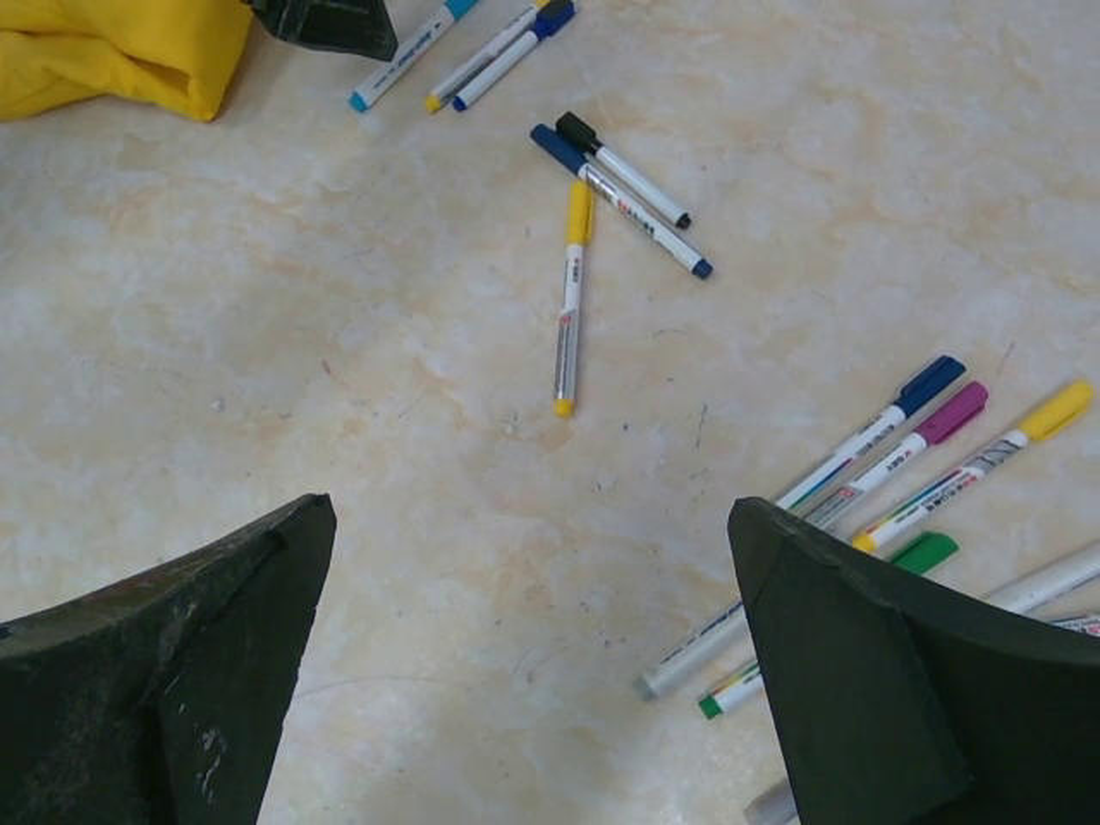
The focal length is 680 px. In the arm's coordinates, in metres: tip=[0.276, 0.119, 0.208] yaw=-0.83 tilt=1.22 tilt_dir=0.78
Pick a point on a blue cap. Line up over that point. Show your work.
Blue cap: pixel (937, 377)
Spot straight below the gripper: (575, 591)
Gap right in the image ≈ 0.183 m
Gap up in the image ≈ 0.101 m
Image right, in the arm's axes = (cos(yaw), sin(yaw)) = (cos(-0.83), sin(-0.83)) = (0.675, -0.738)
Image up, in the arm's axes = (-sin(yaw), cos(yaw)) = (0.738, 0.675)
Move = gap right × image right + gap up × image up = 0.183 × (0.675, -0.738) + 0.101 × (0.738, 0.675) = (0.198, -0.067) m
Target = tip + move = (0.276, 0.119) + (0.198, -0.067) = (0.474, 0.052) m
Length of the move = √(0.198² + (-0.067)²) = 0.209 m
Lined up before the move (within 0.02 m)? 0.209 ≥ 0.02, so no
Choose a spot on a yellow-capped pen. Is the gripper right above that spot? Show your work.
Yellow-capped pen: pixel (1059, 411)
Spot straight below the gripper: (575, 591)
Gap right in the image ≈ 0.238 m
Gap up in the image ≈ 0.081 m
Image right, in the arm's axes = (cos(yaw), sin(yaw)) = (cos(-0.83), sin(-0.83)) = (0.675, -0.738)
Image up, in the arm's axes = (-sin(yaw), cos(yaw)) = (0.738, 0.675)
Move = gap right × image right + gap up × image up = 0.238 × (0.675, -0.738) + 0.081 × (0.738, 0.675) = (0.220, -0.121) m
Target = tip + move = (0.276, 0.119) + (0.220, -0.121) = (0.496, -0.002) m
Length of the move = √(0.220² + (-0.121)²) = 0.251 m
Lined up (within 0.02 m)? 0.251 ≥ 0.02, so no
